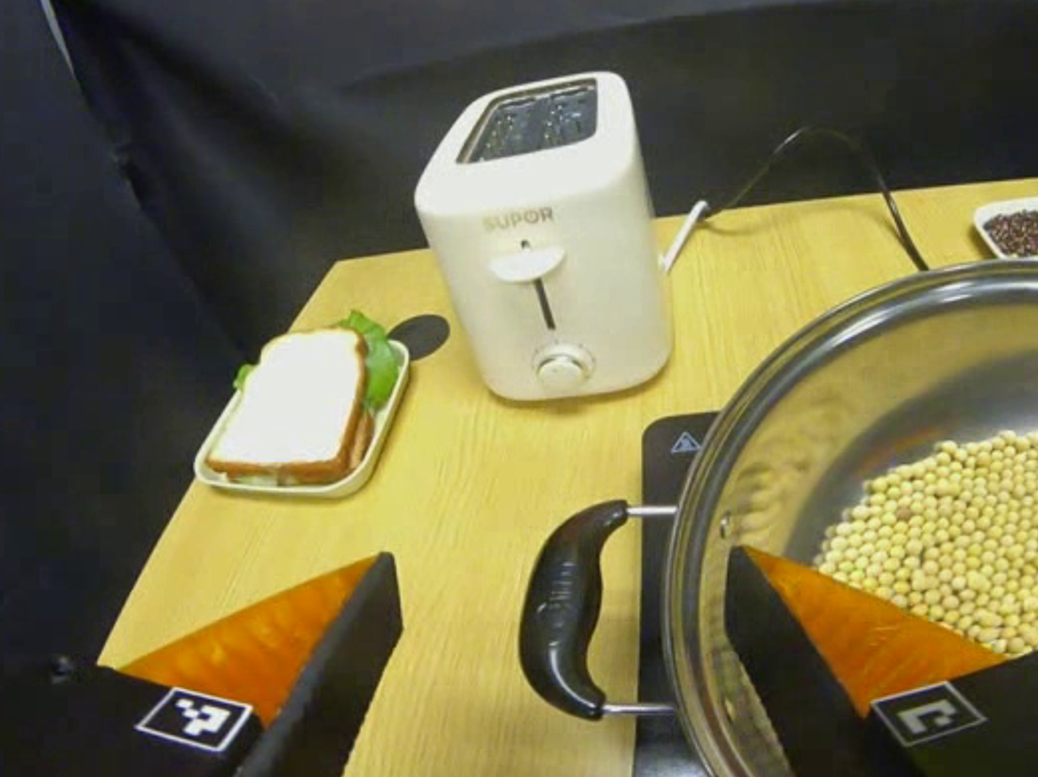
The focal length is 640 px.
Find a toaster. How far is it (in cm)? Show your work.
Location: (548, 238)
Edge pixels: (440, 265), (655, 222)
Span in the image = sqrt((655 - 440)^2 + (265 - 222)^2) = 219 px
True span: about 10.8 cm
Depth = focal length * true span / span in the image = 640 * 10.8 / 219 = 31.6 cm
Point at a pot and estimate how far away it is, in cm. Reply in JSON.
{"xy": [1017, 528], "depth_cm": 18.1}
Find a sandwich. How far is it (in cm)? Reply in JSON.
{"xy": [297, 407], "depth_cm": 33.8}
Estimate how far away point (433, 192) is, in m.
0.298
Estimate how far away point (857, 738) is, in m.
0.066
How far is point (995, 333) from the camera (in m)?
0.214
